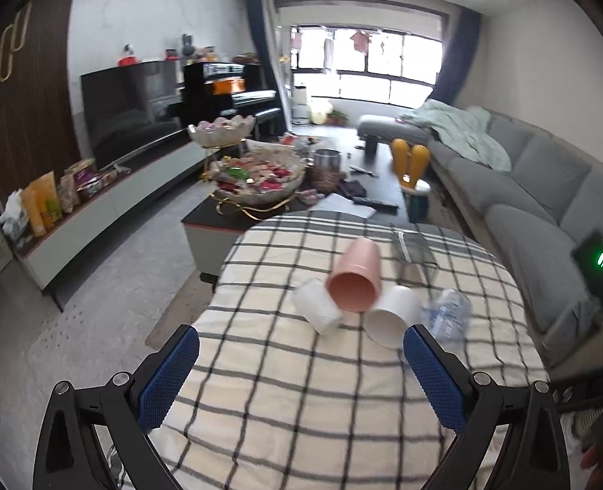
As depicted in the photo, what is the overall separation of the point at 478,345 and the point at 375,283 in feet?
0.661

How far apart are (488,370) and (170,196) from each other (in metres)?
2.122

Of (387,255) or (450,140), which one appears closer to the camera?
(387,255)

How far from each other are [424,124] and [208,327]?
262.9 centimetres

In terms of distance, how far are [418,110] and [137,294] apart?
3206mm

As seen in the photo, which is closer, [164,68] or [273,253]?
[273,253]

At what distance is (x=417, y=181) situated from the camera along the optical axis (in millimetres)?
1284

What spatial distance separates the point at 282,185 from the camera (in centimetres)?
71.9

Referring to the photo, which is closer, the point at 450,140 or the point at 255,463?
the point at 255,463

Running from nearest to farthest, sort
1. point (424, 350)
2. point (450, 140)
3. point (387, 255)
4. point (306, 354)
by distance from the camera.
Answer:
1. point (424, 350)
2. point (306, 354)
3. point (387, 255)
4. point (450, 140)

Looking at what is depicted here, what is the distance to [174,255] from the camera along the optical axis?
122.1cm

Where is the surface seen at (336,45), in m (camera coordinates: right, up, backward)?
(0.601, 3.485, -3.276)

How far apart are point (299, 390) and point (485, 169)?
1.749m

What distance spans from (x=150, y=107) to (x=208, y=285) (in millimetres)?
1671

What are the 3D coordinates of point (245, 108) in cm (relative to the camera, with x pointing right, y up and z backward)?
(-61.4, 151.0, -239.2)

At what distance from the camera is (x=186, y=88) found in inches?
73.98

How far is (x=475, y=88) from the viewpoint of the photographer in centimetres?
215.2

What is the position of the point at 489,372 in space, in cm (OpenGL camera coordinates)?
(27.2, -17.9, -24.4)

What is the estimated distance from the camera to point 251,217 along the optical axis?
694mm

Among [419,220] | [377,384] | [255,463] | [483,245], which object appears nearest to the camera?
[255,463]

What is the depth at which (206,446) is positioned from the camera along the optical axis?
7.41 inches

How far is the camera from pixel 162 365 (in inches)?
2.76

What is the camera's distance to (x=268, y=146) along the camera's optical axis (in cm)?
81.4
